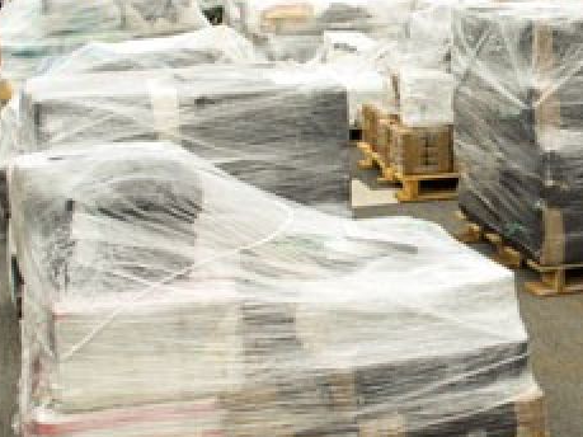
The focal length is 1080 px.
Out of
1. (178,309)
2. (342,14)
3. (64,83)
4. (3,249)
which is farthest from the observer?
(342,14)

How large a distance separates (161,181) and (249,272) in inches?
15.8

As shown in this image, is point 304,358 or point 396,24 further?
point 396,24

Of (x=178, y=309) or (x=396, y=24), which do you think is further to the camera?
(x=396, y=24)

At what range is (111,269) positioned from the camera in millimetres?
3345

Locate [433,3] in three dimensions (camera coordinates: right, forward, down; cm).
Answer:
(122, 905, -185)

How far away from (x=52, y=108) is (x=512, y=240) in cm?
258

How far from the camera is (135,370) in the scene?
3.29 meters

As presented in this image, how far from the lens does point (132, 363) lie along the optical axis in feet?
10.8

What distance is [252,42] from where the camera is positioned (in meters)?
11.3

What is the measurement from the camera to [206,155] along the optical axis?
5128mm

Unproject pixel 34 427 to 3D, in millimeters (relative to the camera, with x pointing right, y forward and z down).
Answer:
(-741, 3289, 602)

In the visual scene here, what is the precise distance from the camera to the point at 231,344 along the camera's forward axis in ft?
11.0

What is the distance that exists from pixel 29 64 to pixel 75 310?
5786 mm

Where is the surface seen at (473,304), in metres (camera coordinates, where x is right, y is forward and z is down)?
(0.61, 3.59, 0.28)

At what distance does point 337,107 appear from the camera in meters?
5.13

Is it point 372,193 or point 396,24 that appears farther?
point 396,24

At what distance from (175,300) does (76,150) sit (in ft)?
2.60

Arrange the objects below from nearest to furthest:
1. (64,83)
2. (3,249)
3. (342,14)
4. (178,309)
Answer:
(178,309), (64,83), (3,249), (342,14)

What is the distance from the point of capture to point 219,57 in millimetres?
6905

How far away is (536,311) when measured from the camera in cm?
545

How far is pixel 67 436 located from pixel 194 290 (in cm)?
55

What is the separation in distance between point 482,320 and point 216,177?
1.00 m
